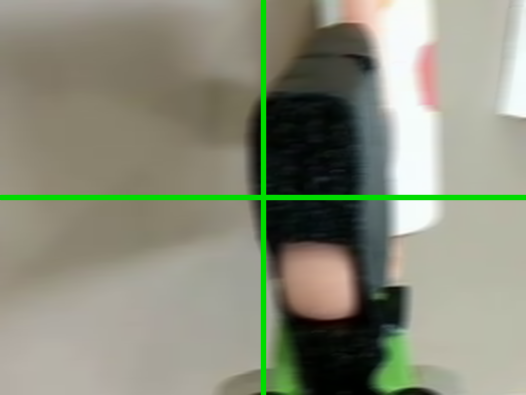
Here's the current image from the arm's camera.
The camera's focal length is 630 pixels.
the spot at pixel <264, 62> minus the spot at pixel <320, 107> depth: 0.147 metres
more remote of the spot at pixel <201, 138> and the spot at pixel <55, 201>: the spot at pixel <201, 138>
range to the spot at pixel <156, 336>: 0.235 metres
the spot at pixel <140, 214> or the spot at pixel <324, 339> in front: the spot at pixel <324, 339>
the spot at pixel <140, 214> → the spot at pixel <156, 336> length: 0.049 metres
